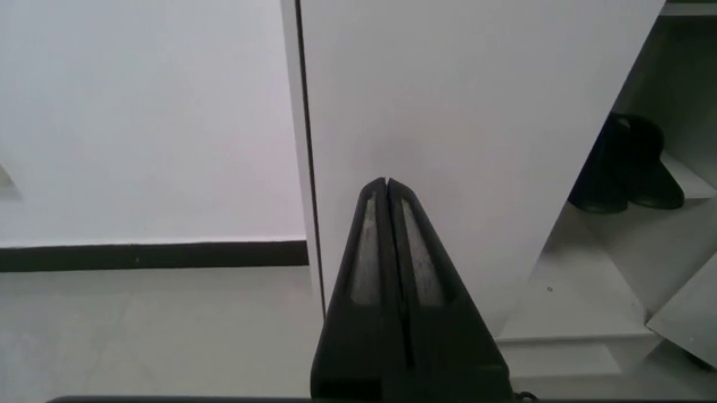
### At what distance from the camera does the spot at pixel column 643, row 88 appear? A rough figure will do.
0.51m

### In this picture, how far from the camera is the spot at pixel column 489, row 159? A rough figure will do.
0.28m

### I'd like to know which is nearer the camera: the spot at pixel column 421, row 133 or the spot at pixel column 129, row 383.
The spot at pixel column 421, row 133

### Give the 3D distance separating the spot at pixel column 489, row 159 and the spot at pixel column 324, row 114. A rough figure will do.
0.13m

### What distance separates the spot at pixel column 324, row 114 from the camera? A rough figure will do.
0.24m

